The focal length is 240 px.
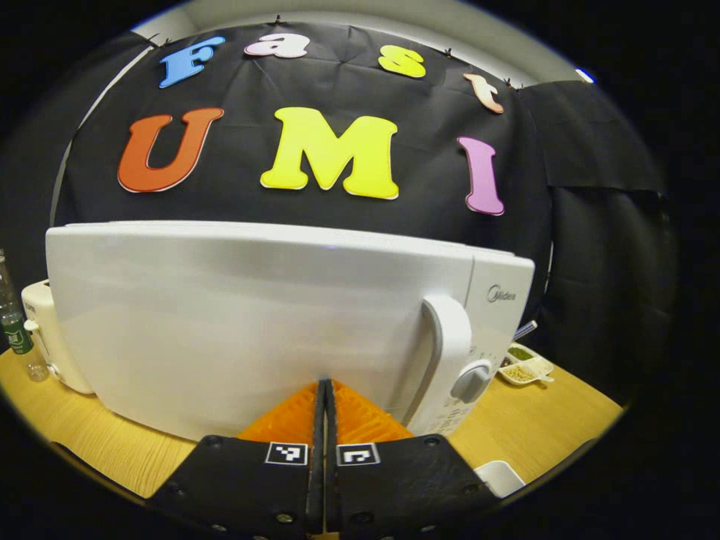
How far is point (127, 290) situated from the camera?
0.09 meters

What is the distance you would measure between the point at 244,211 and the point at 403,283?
0.48 metres

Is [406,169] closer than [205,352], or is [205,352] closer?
[205,352]

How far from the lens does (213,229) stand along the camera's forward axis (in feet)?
0.32

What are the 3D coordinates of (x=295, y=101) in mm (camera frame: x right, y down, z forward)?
(-149, -515, 472)

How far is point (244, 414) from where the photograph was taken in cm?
12.5

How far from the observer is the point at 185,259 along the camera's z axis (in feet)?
0.32

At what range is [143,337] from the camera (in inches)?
3.80

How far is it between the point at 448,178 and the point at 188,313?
65.7cm

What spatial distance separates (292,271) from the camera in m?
0.11

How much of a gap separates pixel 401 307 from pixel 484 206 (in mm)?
620

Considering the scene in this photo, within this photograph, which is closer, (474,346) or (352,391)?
(352,391)

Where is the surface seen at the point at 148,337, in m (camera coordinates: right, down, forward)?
(-0.127, 0.048, 0.097)

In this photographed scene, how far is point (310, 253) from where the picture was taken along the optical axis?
0.11 metres

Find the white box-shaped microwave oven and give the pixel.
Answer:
[242, 322]

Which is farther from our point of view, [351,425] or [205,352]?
[205,352]

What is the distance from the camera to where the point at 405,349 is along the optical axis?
13.7 centimetres

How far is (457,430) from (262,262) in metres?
0.31
